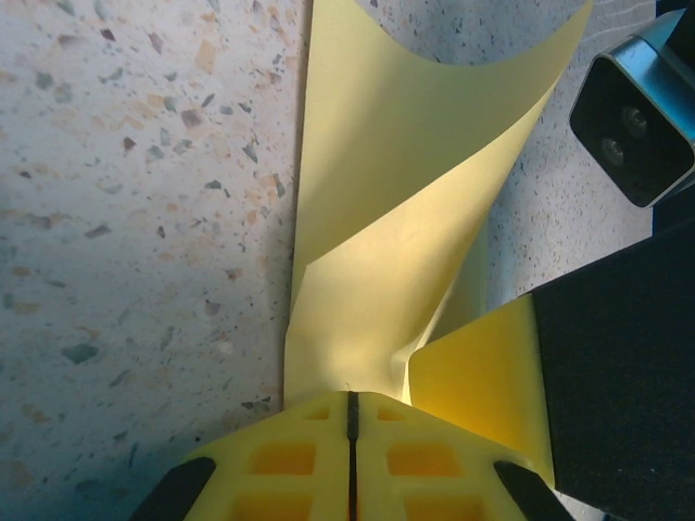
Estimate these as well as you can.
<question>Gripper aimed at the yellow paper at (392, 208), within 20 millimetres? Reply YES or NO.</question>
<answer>NO</answer>
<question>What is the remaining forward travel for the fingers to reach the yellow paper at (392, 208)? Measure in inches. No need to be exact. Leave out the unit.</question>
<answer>1</answer>
